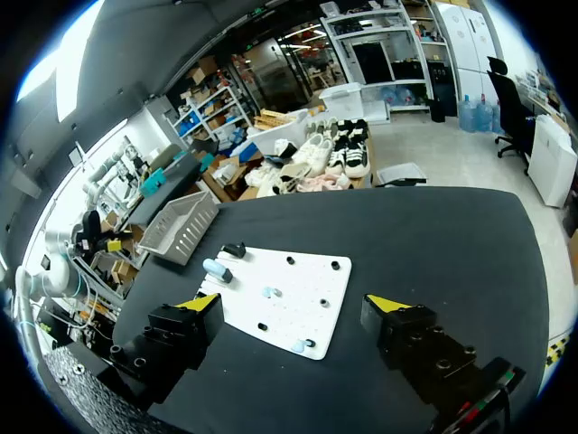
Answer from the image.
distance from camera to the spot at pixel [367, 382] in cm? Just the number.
16.0

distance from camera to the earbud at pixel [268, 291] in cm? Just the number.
26.5

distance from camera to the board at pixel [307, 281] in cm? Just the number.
28.6

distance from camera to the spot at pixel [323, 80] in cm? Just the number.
340.6

